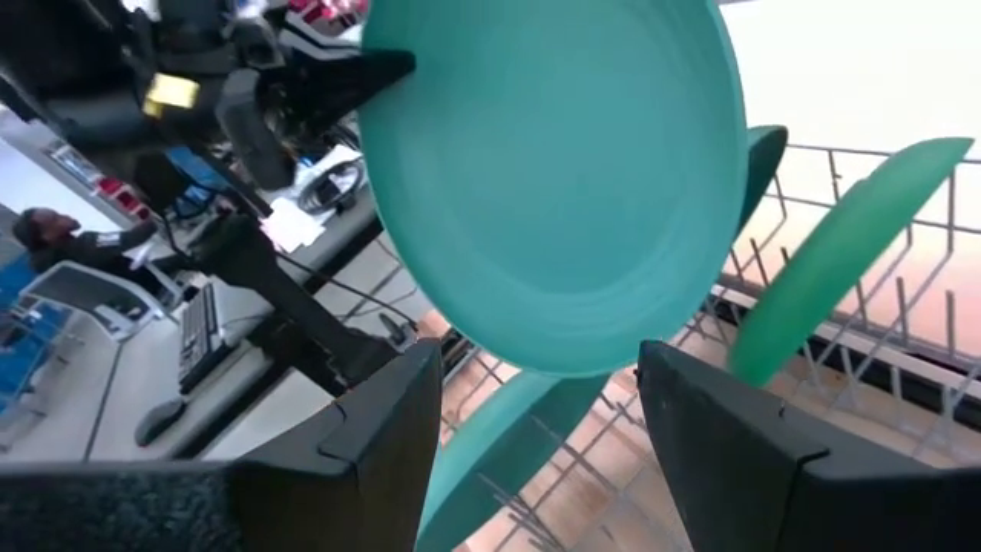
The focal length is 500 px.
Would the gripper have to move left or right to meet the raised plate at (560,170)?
right
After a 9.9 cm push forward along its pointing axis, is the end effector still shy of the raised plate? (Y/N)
Y
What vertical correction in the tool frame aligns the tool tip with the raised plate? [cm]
up: 1.5 cm
